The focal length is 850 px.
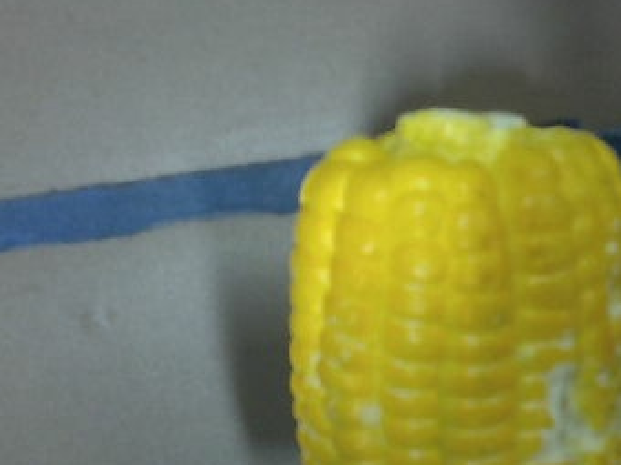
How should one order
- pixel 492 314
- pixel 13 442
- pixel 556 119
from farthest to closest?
pixel 13 442
pixel 556 119
pixel 492 314

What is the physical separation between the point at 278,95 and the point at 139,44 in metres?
0.027

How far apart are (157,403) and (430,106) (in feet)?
0.255

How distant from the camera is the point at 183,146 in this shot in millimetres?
158

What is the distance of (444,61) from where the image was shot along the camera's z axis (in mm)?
148

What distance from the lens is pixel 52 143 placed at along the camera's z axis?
0.161 m

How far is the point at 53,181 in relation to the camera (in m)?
0.163

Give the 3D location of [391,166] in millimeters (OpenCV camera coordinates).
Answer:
(11, -9, 116)

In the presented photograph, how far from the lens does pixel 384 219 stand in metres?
0.114

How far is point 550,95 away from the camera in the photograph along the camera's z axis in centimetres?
14.7

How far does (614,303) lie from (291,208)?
0.209 feet

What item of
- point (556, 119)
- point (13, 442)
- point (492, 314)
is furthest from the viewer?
point (13, 442)

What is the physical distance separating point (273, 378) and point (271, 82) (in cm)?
5.6

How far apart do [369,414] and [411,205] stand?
0.030 metres

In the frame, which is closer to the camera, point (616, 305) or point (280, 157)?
point (616, 305)

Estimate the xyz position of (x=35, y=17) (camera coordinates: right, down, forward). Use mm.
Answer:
(-50, -39, 157)

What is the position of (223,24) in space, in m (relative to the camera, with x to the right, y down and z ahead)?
(-0.015, -0.037, 0.153)

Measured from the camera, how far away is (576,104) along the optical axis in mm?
147

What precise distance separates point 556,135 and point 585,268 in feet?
0.064

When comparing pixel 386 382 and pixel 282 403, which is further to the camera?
pixel 282 403

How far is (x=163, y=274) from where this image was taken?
0.536ft

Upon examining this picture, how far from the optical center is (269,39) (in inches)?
5.99

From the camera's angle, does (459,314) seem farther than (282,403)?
No
